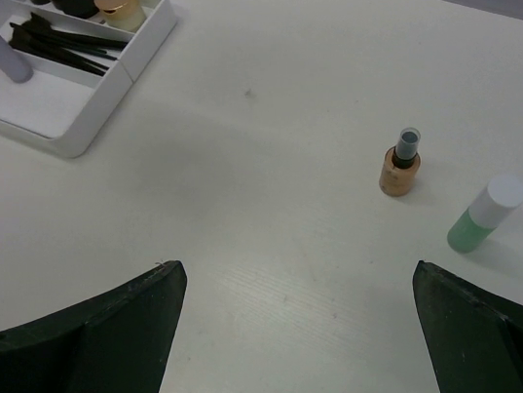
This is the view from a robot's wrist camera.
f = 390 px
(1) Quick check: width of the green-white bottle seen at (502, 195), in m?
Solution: 0.029
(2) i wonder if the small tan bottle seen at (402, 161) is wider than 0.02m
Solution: Yes
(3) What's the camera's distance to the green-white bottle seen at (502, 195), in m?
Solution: 0.301
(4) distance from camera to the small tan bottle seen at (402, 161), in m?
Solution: 0.377
